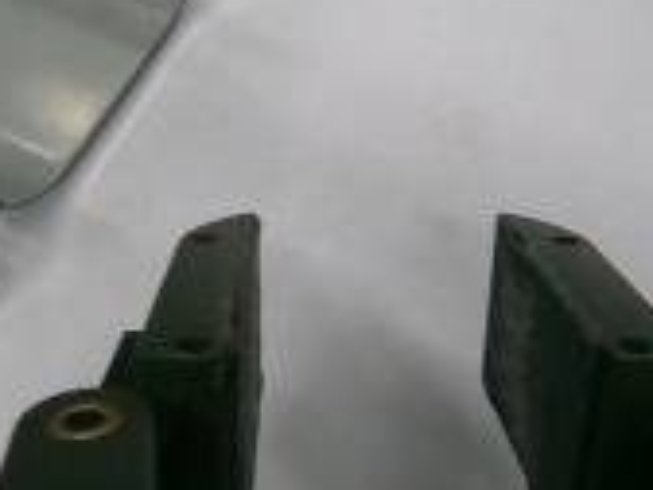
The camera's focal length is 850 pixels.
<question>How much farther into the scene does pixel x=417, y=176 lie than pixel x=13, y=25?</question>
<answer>0.023 meters</answer>
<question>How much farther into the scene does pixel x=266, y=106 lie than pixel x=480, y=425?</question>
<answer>0.024 meters</answer>
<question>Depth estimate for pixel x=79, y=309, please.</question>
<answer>0.124 meters</answer>
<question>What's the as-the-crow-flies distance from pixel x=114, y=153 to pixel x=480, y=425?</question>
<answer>0.070 meters</answer>
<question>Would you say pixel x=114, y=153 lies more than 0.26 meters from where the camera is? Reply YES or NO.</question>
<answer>NO</answer>
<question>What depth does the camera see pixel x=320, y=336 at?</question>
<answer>0.121 meters</answer>
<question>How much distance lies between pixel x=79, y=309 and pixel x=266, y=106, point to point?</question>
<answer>0.044 meters</answer>
